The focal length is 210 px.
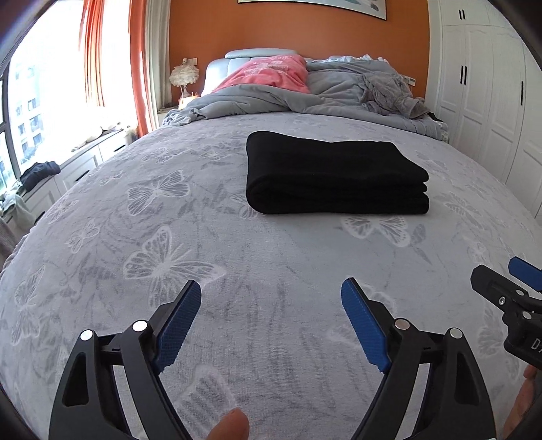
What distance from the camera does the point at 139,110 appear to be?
1.30 m

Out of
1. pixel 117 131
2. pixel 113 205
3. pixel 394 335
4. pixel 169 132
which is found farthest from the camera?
pixel 117 131

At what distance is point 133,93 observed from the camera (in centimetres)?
118.2

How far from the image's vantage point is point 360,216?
10.80 inches

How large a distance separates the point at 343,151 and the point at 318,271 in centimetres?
23.3

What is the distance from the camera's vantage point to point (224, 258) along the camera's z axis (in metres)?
0.21

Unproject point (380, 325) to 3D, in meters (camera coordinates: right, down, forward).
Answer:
(0.044, 0.040, 0.070)

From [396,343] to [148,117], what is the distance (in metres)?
1.99

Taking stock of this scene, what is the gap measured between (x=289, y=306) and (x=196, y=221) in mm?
158

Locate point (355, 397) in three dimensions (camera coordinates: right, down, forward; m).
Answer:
(0.060, 0.123, 0.104)

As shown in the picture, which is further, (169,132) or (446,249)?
(169,132)

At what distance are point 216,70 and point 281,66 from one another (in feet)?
2.38

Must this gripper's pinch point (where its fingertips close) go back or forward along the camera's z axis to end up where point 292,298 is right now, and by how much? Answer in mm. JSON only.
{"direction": "forward", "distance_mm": 45}

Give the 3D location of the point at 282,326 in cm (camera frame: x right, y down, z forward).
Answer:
(0.8, 8.0, 15.5)

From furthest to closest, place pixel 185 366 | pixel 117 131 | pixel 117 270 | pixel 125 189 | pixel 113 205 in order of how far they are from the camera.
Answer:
pixel 117 131, pixel 125 189, pixel 113 205, pixel 117 270, pixel 185 366

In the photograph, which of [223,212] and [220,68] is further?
[220,68]

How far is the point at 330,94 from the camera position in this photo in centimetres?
111.2

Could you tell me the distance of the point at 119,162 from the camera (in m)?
0.45

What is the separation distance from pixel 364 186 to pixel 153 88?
2.02 meters

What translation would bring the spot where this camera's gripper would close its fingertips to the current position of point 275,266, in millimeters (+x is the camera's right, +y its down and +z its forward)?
(3, 4, 73)

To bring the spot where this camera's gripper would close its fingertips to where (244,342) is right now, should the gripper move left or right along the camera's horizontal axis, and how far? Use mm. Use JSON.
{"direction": "left", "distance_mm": 22}

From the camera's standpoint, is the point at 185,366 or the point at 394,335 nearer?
the point at 394,335

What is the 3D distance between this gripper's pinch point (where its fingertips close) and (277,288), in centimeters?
5.7

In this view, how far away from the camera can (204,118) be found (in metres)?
0.82

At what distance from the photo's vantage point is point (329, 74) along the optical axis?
3.818 ft

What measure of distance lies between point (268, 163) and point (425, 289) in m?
0.25

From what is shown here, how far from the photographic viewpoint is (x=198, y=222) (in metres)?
0.25
